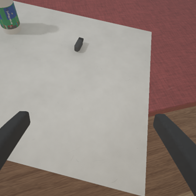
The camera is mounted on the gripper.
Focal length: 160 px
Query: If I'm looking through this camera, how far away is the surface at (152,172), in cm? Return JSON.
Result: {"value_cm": 113.8}
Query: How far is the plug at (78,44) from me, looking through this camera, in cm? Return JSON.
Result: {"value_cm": 38.3}
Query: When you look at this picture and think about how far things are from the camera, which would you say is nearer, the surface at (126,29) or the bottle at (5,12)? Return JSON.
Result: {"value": "bottle at (5,12)"}
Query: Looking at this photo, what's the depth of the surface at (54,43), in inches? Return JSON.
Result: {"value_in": 15.7}
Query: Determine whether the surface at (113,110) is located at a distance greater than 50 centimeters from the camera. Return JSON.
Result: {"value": false}
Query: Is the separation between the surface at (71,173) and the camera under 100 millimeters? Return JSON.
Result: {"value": false}
